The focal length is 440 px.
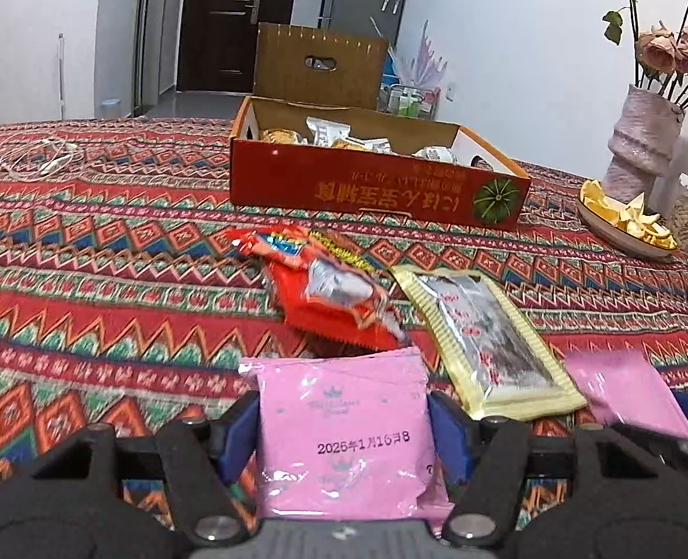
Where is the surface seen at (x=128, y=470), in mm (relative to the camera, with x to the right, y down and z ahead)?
(-50, 44, 85)

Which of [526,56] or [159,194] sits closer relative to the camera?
[159,194]

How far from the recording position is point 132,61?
2.781 metres

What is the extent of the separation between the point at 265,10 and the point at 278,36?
3476mm

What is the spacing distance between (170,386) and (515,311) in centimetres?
25.9

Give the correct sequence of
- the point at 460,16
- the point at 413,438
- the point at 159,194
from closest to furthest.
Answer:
the point at 413,438
the point at 159,194
the point at 460,16

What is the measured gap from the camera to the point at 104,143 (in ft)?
1.733

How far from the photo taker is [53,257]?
0.296 metres

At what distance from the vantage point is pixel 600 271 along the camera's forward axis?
0.436 m

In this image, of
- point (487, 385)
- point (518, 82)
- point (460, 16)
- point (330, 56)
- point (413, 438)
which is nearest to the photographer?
point (413, 438)

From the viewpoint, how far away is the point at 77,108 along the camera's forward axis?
2.221 meters

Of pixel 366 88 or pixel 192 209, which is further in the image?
pixel 366 88

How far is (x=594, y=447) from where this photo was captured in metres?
0.078

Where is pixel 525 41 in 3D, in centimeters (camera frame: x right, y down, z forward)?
(61.0, -81.1, 123.0)

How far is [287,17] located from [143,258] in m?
4.515

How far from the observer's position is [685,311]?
0.401 metres

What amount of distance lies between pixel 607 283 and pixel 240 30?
4.554 m

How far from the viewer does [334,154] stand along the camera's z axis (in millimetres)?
394

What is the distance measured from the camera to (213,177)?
467 millimetres

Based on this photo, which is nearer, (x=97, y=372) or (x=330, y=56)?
(x=97, y=372)

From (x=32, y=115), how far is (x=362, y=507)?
10.155ft

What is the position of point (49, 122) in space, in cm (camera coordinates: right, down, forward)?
(-51.6, -28.0, 60.5)

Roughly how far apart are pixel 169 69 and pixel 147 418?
462.4 centimetres
